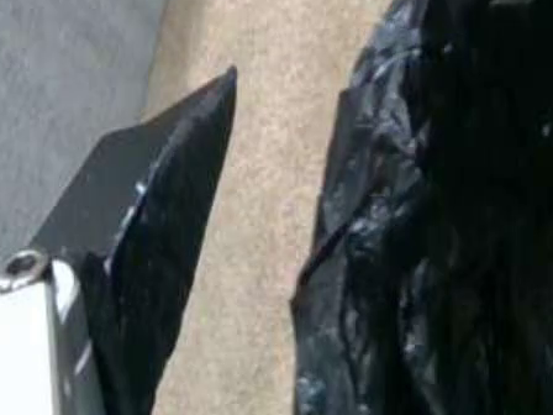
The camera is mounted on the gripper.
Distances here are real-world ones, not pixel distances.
[request] What distance is there between the spot at [241, 4] and the spot at [1, 31]?
[reply] Roughly 20.7 centimeters.
[request] Tell me how far into the scene the spot at [56, 142] sits, measured from the camera.
[reply] Roughly 43.6 centimeters.
[request] Depth of the spot at [242, 414] from the viewer?
[reply] Roughly 46.0 centimeters.
[request] Taking depth into account, what's the distance between the spot at [22, 69] and the spot at [253, 197]?
[reply] Roughly 17.6 centimeters.
[request] If I'm looking through this camera, how far away is the spot at [312, 48]?
[reply] Roughly 50.1 centimeters.
